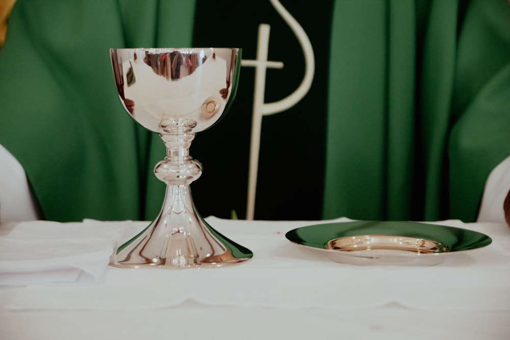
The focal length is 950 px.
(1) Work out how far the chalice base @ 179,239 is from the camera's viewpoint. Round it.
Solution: 86 centimeters.
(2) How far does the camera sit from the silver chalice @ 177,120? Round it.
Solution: 85 centimeters.
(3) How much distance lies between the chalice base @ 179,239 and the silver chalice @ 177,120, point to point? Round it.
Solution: 11 centimeters.
